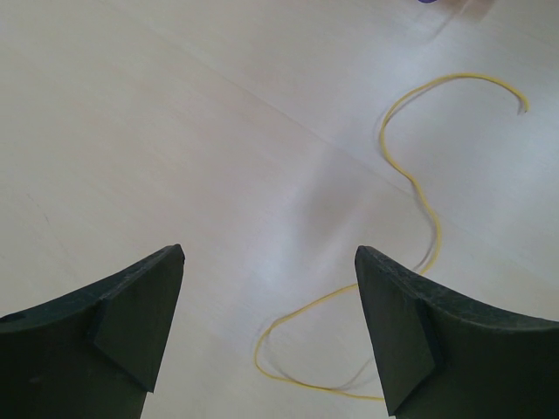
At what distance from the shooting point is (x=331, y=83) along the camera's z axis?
27.5 cm

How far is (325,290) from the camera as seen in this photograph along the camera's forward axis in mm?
288

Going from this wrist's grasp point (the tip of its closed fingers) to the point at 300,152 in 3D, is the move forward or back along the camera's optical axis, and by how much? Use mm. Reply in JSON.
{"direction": "forward", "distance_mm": 135}

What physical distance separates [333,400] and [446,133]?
239 millimetres

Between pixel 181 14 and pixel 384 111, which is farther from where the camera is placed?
pixel 181 14

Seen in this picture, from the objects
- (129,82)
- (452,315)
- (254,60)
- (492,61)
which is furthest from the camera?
(129,82)

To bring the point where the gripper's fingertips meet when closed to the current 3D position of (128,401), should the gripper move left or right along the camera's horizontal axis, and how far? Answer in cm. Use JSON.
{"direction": "left", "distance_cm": 3.9}

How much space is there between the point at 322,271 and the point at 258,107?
0.487 ft

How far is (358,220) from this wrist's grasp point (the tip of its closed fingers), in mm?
145

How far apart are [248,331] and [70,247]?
8.03 inches

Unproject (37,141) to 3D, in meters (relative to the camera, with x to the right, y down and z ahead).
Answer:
(-0.251, -0.075, 0.348)

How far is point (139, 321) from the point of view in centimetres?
10.6

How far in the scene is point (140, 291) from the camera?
0.11 meters

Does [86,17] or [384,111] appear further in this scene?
[86,17]

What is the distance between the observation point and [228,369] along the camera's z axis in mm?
315

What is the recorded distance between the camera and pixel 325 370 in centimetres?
29.3

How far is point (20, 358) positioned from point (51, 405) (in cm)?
1.7

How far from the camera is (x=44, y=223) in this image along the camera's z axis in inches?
13.90

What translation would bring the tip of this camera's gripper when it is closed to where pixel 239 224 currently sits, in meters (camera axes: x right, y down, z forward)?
(-0.031, -0.007, 0.152)

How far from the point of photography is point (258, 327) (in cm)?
30.4

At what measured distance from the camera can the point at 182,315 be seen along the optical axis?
1.056 feet

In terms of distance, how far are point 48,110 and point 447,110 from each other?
1.221 ft

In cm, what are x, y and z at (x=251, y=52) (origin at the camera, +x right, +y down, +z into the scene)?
(-2.6, -13.7, 28.8)

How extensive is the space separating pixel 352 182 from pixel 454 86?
103 mm

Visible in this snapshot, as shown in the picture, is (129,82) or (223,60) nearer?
(223,60)

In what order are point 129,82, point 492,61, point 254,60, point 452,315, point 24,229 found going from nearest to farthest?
point 452,315, point 492,61, point 254,60, point 129,82, point 24,229

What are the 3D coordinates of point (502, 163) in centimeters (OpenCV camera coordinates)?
(16.3, -3.7, 25.0)
